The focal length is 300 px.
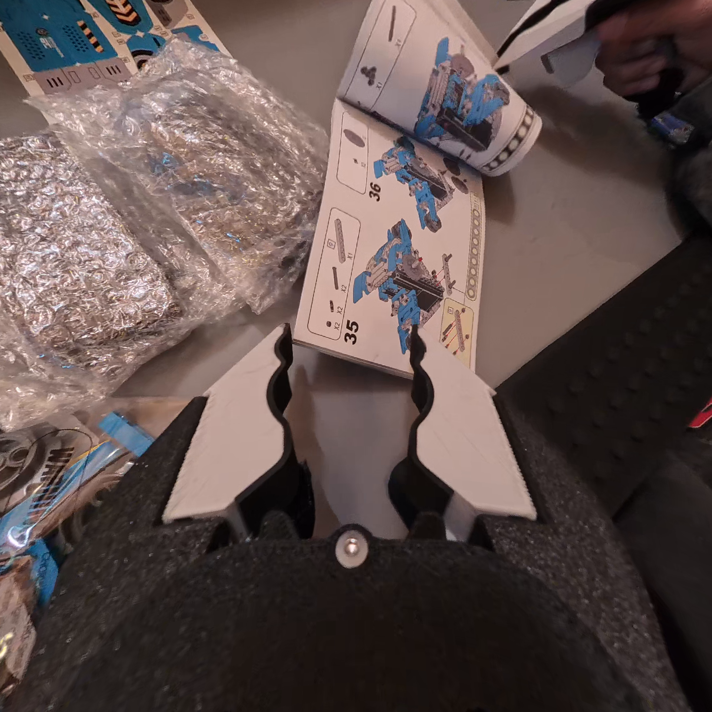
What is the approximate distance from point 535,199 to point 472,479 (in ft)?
0.93

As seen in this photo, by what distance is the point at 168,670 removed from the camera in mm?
39

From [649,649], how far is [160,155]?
0.22 m

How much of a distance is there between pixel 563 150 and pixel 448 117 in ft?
0.56

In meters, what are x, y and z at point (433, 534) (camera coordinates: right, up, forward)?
(0.015, -0.034, 0.057)

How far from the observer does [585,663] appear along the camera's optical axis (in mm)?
40

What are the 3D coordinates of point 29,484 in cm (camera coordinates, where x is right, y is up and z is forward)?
(-12.6, -4.9, 11.5)

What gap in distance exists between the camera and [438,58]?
0.18 m

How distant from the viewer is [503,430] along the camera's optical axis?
0.262 feet

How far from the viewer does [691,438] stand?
0.22 m

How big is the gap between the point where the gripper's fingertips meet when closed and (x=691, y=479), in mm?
229

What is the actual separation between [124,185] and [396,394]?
18.5cm

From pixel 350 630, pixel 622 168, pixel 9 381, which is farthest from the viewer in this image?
pixel 622 168

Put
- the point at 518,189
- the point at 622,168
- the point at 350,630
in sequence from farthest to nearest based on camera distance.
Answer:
1. the point at 622,168
2. the point at 518,189
3. the point at 350,630

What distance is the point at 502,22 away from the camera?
31.3 centimetres

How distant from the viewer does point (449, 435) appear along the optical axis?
0.08 meters

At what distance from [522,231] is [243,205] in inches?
8.58

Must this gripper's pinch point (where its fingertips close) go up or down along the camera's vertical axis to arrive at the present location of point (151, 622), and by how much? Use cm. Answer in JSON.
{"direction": "down", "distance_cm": 5.3}

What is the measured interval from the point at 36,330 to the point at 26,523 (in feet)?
0.25

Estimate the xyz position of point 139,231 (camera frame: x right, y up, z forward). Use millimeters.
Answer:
(-110, 63, 152)

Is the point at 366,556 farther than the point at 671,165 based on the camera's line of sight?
No

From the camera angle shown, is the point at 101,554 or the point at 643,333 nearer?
the point at 101,554

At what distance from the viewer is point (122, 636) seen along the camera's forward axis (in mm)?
42

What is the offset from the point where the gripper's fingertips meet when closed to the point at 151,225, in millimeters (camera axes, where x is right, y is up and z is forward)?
(-108, 55, 6)

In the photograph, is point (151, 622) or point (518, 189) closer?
point (151, 622)

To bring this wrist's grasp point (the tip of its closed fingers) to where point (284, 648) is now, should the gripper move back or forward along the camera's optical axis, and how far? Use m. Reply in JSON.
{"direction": "back", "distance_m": 0.112}

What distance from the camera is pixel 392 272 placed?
0.17 m
